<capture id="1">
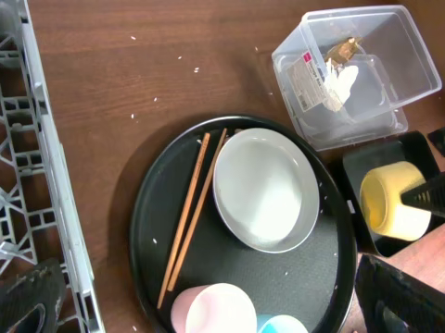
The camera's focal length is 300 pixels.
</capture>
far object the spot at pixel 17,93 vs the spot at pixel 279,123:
The spot at pixel 279,123
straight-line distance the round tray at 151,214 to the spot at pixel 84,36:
26.6 centimetres
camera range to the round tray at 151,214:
37.9 centimetres
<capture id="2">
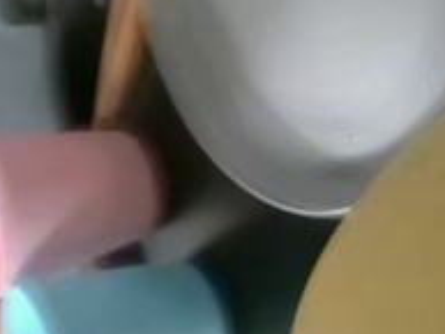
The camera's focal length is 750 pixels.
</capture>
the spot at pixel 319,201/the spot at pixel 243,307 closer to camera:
The spot at pixel 319,201
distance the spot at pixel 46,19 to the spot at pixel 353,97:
26.9 centimetres
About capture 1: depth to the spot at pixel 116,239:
35.5 centimetres
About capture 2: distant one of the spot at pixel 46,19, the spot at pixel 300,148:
The spot at pixel 46,19
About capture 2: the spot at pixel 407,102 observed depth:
23.0 centimetres
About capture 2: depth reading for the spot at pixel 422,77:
22.2 centimetres
